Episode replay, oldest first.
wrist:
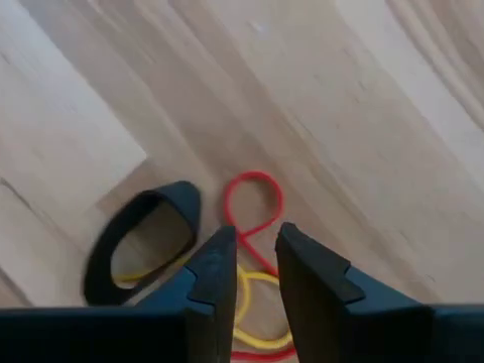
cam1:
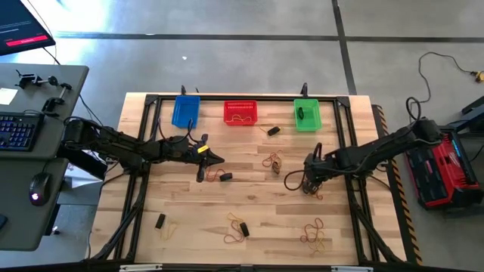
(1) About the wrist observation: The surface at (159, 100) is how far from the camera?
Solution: 12.6 centimetres
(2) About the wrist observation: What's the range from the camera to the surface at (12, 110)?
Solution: 13.1 centimetres
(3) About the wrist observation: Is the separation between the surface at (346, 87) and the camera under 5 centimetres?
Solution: no
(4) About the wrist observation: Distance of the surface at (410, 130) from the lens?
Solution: 12.1 centimetres
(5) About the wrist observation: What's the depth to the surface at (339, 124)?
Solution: 12.2 centimetres
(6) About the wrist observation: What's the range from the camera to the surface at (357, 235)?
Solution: 12.8 centimetres
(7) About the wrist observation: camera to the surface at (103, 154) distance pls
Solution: 13.1 centimetres
